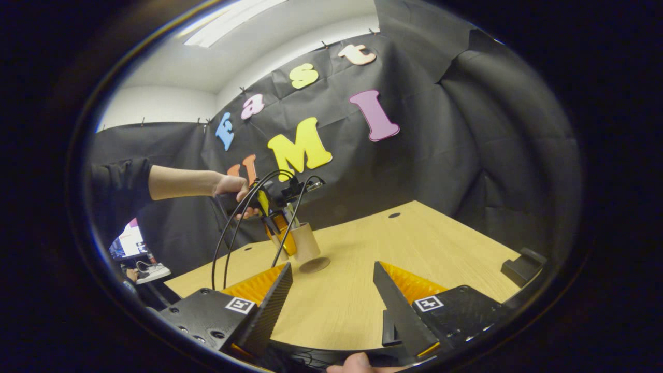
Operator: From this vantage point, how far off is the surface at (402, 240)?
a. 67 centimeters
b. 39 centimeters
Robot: b
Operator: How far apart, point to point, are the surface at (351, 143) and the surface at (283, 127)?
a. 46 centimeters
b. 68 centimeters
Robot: a
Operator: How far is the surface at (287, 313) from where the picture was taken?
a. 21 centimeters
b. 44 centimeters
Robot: a
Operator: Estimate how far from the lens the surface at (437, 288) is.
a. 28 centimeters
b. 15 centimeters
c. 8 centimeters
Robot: c
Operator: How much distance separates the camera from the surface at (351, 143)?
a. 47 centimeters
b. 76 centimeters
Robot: b
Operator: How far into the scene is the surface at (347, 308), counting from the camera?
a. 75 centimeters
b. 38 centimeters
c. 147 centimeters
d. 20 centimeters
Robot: d
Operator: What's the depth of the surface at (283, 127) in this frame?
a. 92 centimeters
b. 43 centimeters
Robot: a
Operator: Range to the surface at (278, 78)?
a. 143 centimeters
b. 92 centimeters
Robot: b
